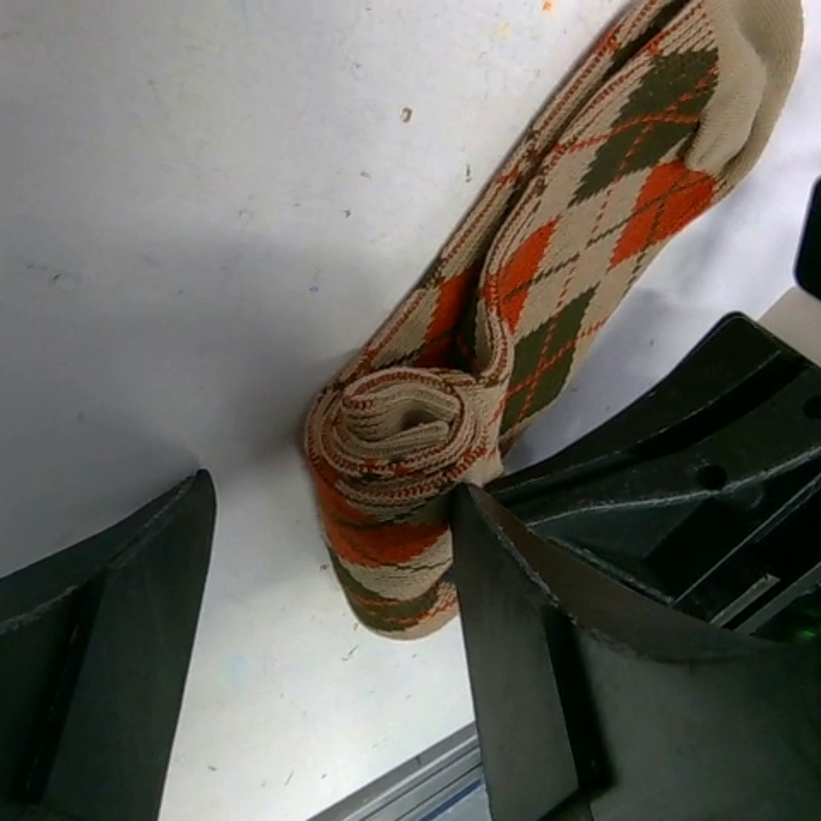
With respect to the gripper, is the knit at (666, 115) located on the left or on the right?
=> right
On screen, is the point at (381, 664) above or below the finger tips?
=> below
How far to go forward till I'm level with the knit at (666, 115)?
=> 9.5 cm
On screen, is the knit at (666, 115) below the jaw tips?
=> no
